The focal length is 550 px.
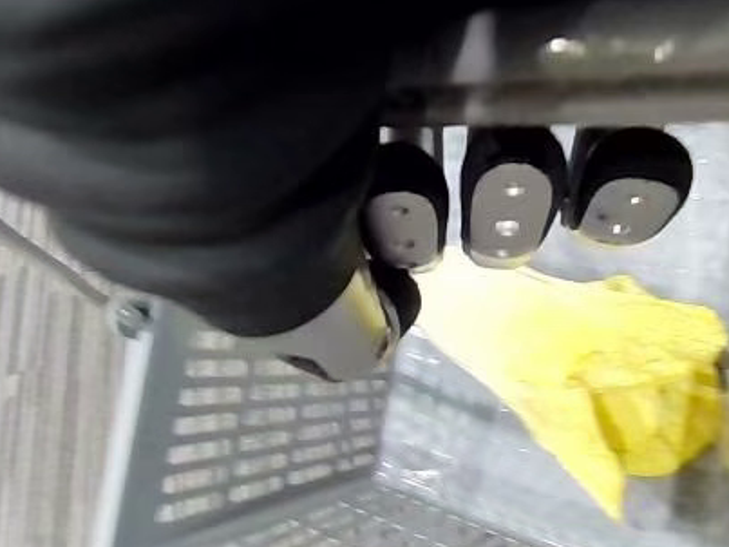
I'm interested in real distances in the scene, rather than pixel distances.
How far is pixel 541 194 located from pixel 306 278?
44 mm

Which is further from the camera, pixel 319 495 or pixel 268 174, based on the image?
pixel 319 495

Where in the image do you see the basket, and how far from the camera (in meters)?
(252, 455), 0.318 meters

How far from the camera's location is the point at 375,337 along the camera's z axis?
103 millimetres

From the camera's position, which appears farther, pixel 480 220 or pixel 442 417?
pixel 442 417

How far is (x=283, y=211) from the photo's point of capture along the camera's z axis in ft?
0.21

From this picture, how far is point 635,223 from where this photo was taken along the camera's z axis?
9.7cm

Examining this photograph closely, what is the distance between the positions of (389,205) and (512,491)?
286mm

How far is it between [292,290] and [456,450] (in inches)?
12.02

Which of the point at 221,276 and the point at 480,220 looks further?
the point at 480,220

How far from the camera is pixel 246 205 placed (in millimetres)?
59

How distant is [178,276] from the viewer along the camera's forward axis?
0.07 meters

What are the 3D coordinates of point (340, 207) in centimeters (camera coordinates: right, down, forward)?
(-0.3, -0.8, 6.9)

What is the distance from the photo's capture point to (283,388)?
12.90 inches

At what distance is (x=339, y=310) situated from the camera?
89 millimetres

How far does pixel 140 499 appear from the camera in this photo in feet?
0.91

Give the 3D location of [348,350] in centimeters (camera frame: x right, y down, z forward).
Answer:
(-0.3, 1.4, 10.2)

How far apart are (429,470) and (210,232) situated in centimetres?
33.0
